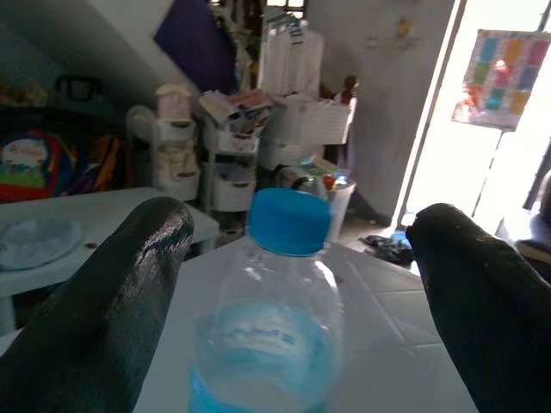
**Based on this photo, what's the distance between the point at (500, 271) and the point at (425, 245) (inches)?**
1.0 inches

**Based on this photo, what's the distance between the point at (358, 268) and the point at (257, 111) (inches)?**
41.1 inches

**Based on this photo, what's the distance between the point at (445, 249) and the point at (429, 230) (inches)?**
0.4 inches

**In this picture, how far from the camera is the point at (500, 271) (inches)?**
2.7 inches

**Would you say the point at (358, 268) sits under 30 inches away from the camera?**
yes

**What's the depth to the point at (257, 111) (inches)?**
57.4 inches

**camera to the point at (425, 245) distance pls
I need it in inches.**
3.7 inches

**What's the depth of the point at (429, 230) in this frame (inches)?**
3.6 inches

